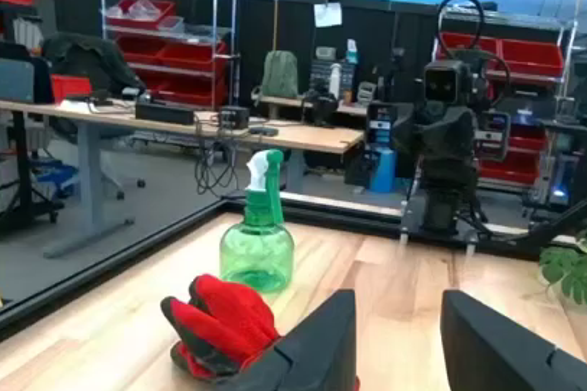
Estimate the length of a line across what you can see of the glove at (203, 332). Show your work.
Real span ≈ 8.5 cm
Edge pixels: (172, 353), (260, 295)
Span in pixels = sqrt((260 - 172)^2 + (353 - 295)^2) = 105 px
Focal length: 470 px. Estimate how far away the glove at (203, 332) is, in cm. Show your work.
Depth = focal length * real span / span in pixels = 470 * 8.5 / 105 = 38.0 cm
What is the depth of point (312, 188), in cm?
364.9
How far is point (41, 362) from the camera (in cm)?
37.7
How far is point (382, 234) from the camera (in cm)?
77.7
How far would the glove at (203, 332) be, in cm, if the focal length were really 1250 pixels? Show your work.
Depth = focal length * real span / span in pixels = 1250 * 8.5 / 105 = 101.2 cm
